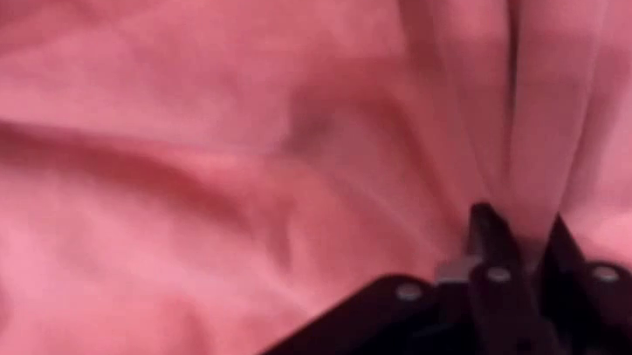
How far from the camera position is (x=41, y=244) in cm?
20.7

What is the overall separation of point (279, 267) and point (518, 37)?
9.2cm

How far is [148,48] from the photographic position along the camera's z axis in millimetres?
180

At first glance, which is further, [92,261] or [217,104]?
[92,261]

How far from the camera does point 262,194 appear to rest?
0.190 metres

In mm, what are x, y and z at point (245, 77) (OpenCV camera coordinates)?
(-19, -27, 177)

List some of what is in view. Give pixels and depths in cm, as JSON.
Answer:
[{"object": "sweatshirt", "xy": [120, 63], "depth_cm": 18.2}]

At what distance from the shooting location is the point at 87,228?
0.200 metres

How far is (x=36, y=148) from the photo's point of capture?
201 millimetres

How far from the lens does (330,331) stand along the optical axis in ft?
0.355

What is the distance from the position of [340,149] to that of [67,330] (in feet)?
0.360

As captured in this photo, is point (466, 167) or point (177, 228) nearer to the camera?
point (466, 167)

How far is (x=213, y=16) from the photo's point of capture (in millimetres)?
176

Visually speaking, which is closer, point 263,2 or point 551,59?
point 551,59

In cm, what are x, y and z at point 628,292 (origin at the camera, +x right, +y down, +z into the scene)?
(5.9, 2.2, 11.5)

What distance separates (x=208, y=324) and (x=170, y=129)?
2.54 inches

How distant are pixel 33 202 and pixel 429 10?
130 millimetres

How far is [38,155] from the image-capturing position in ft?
0.659
